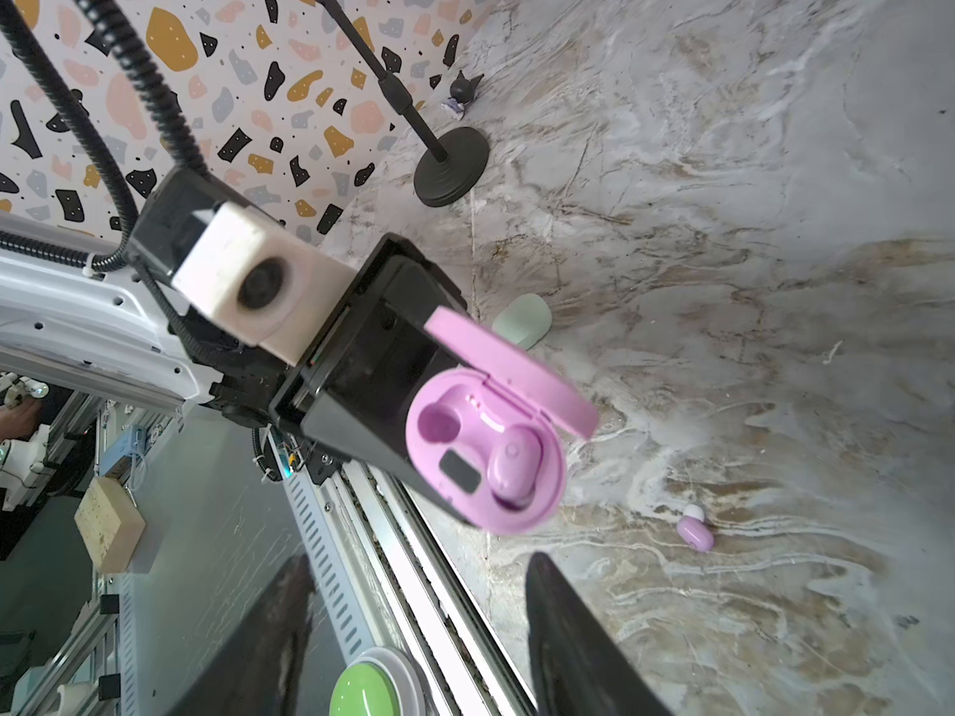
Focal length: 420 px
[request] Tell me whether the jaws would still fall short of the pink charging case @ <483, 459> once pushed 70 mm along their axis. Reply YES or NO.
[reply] NO
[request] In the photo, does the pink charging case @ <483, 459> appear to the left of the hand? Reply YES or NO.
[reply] NO
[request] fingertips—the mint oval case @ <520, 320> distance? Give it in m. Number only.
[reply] 0.339
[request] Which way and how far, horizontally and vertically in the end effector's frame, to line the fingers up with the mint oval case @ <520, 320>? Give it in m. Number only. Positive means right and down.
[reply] 0.106, 0.085
